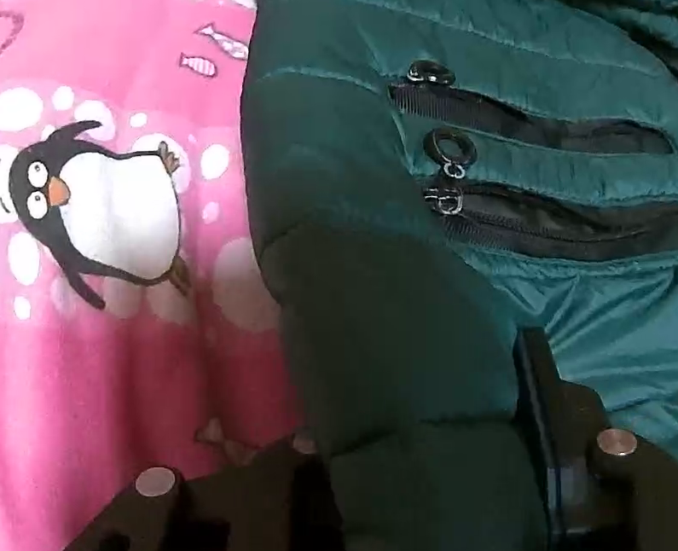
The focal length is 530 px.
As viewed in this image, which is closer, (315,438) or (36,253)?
(315,438)

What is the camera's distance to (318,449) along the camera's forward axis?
8.9 cm

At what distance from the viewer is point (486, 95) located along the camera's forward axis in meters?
0.16

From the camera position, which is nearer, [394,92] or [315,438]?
[315,438]

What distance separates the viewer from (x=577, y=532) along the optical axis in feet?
0.22

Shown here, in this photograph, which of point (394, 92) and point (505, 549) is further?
point (394, 92)

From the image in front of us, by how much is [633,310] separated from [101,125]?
157 mm

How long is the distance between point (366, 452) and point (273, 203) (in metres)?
0.06

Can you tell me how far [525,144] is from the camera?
0.15 metres

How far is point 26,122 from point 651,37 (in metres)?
0.30

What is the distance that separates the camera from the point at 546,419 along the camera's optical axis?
0.09 meters

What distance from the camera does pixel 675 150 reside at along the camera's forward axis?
160 millimetres

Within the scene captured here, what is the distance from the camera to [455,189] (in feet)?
0.44

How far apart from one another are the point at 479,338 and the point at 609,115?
0.12 m

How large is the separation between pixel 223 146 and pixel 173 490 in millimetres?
103

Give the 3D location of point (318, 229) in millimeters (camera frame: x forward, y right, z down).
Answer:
(111, -4, -9)

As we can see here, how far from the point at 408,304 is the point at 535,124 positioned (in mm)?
90

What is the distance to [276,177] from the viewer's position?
4.87 inches

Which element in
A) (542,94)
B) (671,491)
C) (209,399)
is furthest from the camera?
(542,94)

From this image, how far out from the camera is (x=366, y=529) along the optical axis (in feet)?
0.24

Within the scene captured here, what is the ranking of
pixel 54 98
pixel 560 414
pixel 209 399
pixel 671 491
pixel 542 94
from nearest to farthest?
pixel 671 491 < pixel 560 414 < pixel 209 399 < pixel 54 98 < pixel 542 94

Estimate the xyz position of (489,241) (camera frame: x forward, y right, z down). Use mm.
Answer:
(125, 37, -8)

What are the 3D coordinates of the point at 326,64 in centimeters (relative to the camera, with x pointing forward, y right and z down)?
(15.1, -0.6, -6.3)
